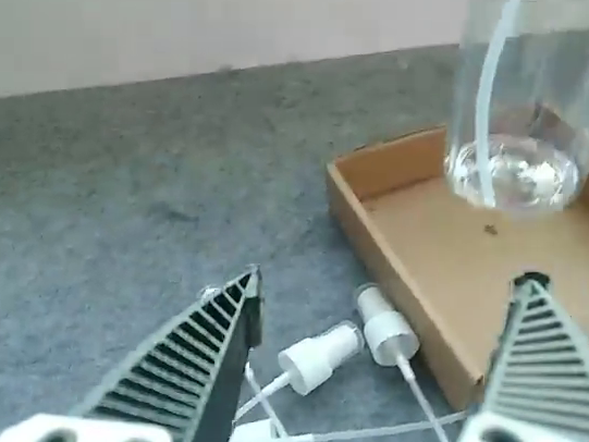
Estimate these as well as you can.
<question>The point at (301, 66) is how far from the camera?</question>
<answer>45.9cm</answer>
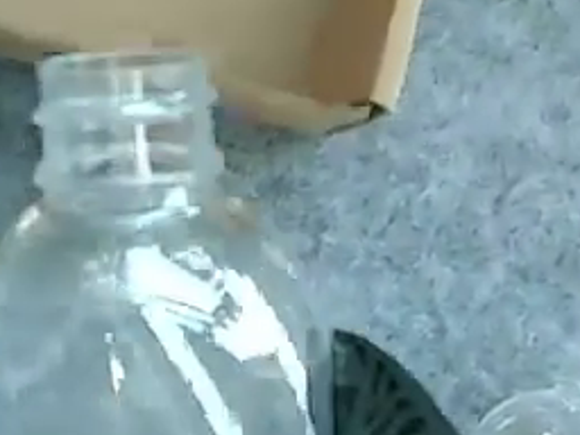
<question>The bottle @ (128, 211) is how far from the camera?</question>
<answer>10.8cm</answer>
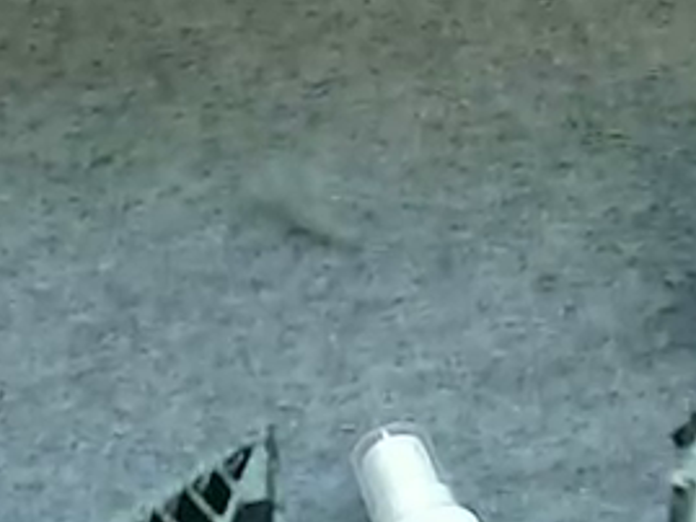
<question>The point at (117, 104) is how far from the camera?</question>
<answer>36.6cm</answer>
